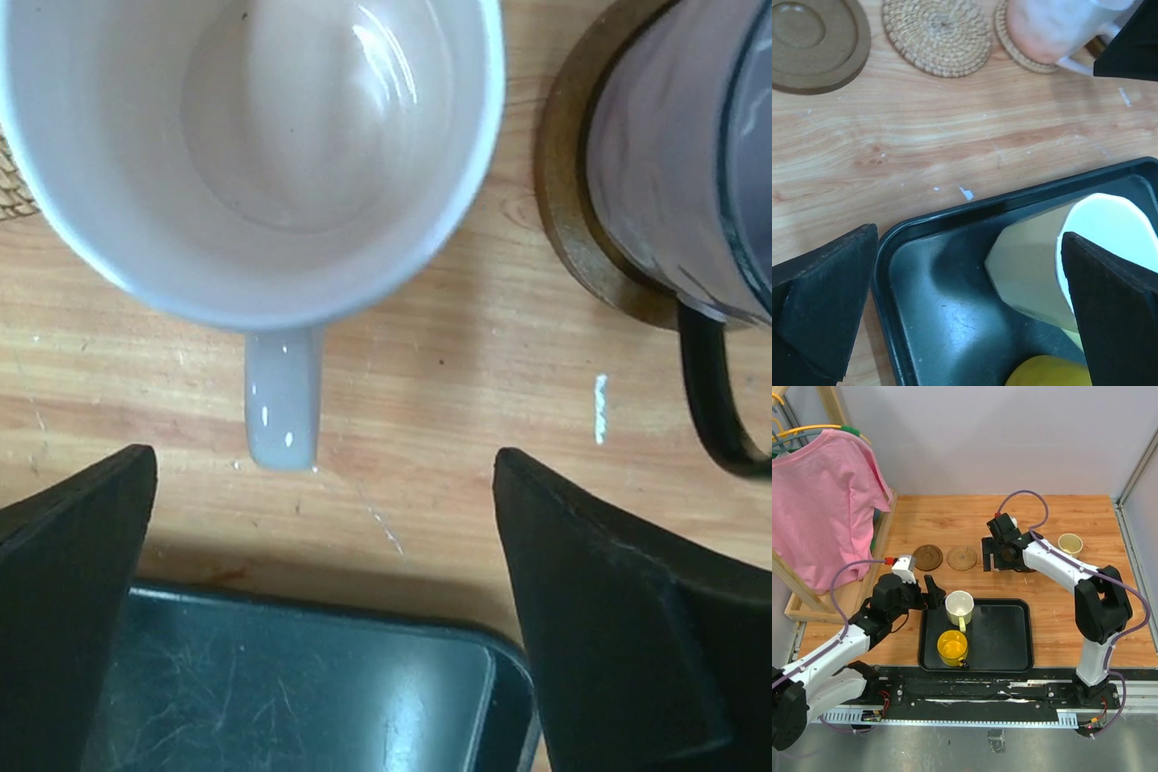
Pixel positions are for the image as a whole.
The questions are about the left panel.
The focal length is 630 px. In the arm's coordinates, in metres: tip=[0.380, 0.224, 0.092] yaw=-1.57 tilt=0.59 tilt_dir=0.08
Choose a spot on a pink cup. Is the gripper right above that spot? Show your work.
Pink cup: at (248, 145)
Spot straight below the gripper: (341, 379)
Error right in the image ≈ -0.028 m
Error up in the image ≈ 0.077 m
Image right, in the arm's axes = (cos(yaw), sin(yaw)) = (cos(-1.57), sin(-1.57)) = (0.001, -1.000)
Image up, in the arm's axes = (-sin(yaw), cos(yaw)) = (1.000, 0.001)
Move = error right · image right + error up · image up = -0.028 · (0.001, -1.000) + 0.077 · (1.000, 0.001) = (0.077, 0.028) m
Goal = tip + move = (0.380, 0.224) + (0.077, 0.028) = (0.457, 0.252) m
Length of the move = √(0.077² + 0.028²) = 0.082 m
Lined up (within 0.02 m)? 0.082 ≥ 0.02, so no
